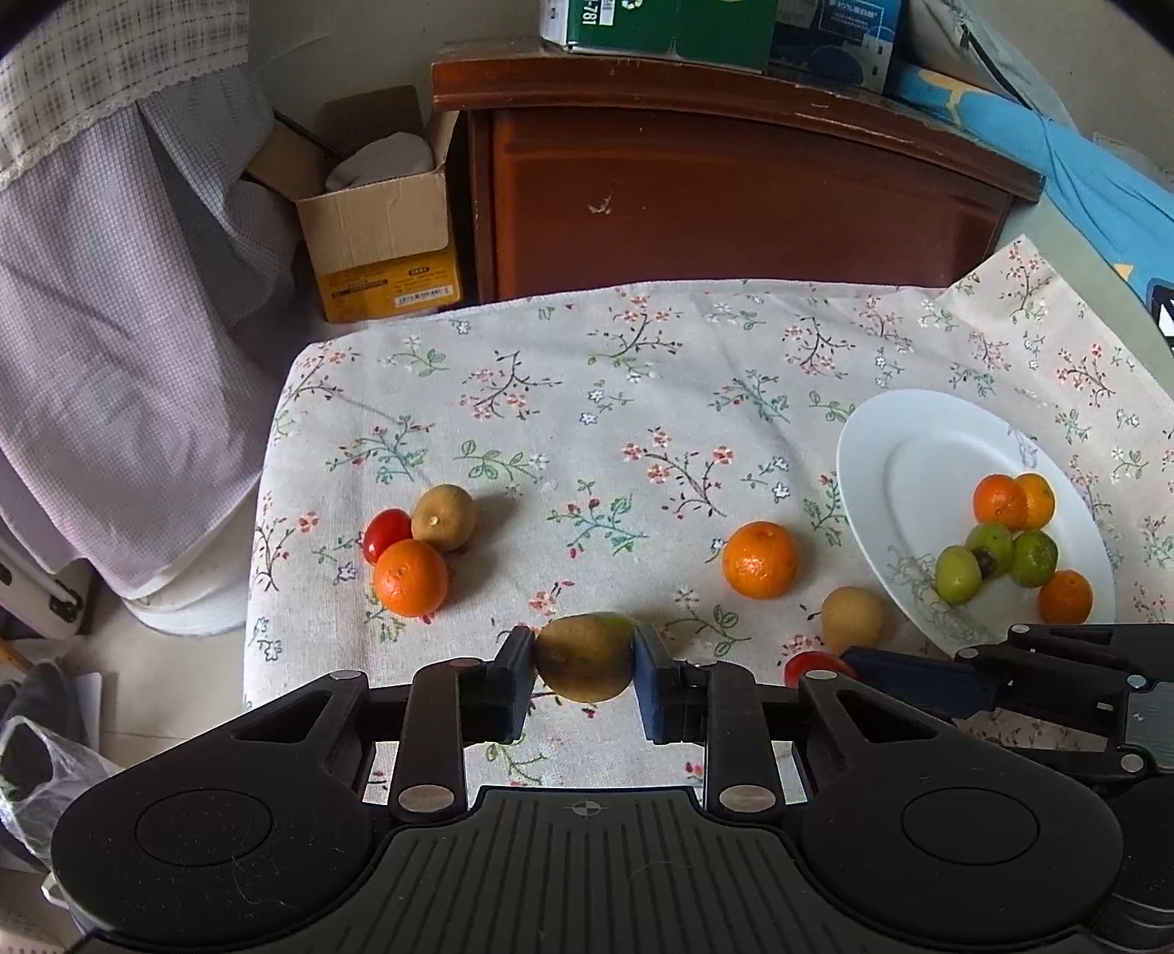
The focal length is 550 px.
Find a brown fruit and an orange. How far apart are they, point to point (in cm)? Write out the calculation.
Brown fruit: pixel (446, 514), depth ~ 21.6 cm
Orange: pixel (760, 558), depth ~ 20.6 cm
Gap across the image ~ 12.5 cm
Depth gap = 21.6 - 20.6 = 1.0 cm
Straight-line distance = sqrt(gap across the image**2 + depth gap**2) = sqrt(12.5**2 + 1.0**2) = 12.5 cm
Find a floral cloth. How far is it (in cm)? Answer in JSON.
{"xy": [613, 428], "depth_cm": 28.0}
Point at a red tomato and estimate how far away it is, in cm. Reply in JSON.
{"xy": [389, 528], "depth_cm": 21.5}
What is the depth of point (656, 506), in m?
0.252
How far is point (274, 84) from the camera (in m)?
0.428
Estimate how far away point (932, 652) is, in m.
0.207
